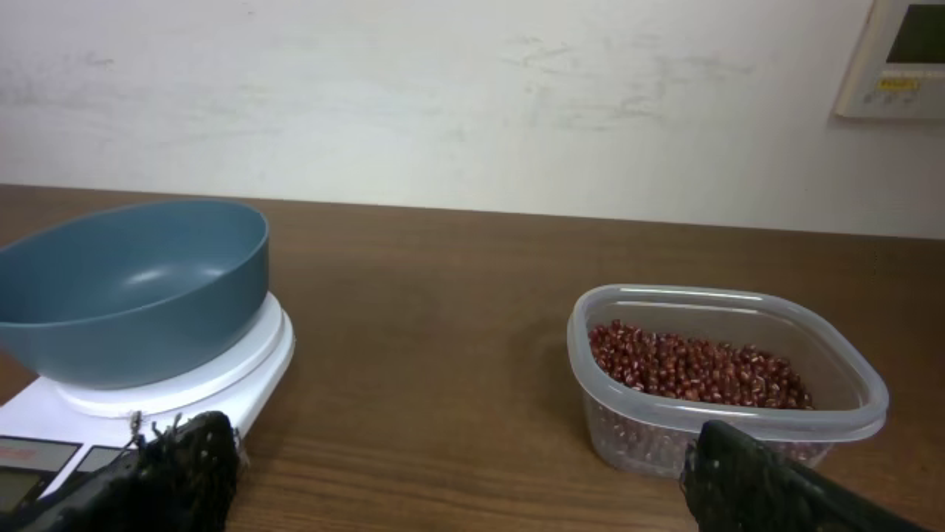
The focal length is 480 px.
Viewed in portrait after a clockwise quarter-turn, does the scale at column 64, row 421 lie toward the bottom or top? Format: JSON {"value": "top"}
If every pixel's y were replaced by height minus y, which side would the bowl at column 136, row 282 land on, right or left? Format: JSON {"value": "left"}
